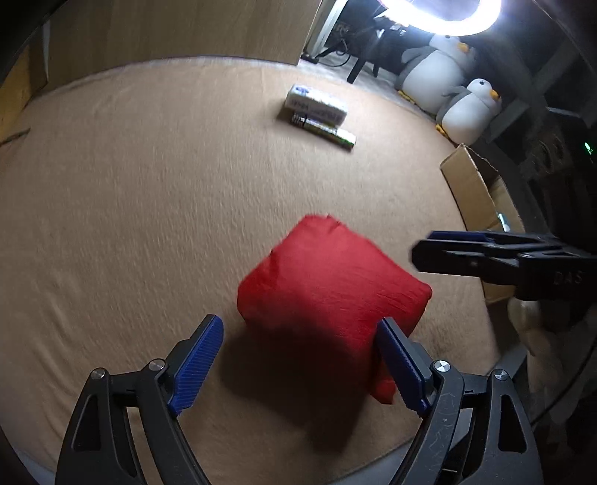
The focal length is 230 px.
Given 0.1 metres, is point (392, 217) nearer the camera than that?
no

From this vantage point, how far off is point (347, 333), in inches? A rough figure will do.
about 5 inches

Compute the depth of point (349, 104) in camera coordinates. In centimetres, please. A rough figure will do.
about 33 centimetres

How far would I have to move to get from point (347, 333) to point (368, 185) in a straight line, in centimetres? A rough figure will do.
about 19 centimetres

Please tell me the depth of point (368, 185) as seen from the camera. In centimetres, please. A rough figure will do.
about 25 centimetres

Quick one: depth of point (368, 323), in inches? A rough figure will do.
about 5 inches

